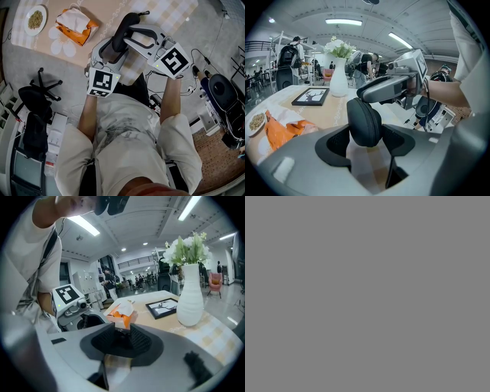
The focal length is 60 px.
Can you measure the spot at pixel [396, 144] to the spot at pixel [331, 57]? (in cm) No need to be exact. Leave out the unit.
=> 575
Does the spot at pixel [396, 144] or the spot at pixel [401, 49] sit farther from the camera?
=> spot at pixel [401, 49]
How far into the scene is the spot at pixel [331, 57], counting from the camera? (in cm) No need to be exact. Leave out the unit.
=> 377
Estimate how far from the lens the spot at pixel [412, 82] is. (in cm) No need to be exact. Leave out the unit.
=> 11
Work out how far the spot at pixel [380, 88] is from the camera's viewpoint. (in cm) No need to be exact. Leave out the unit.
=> 10
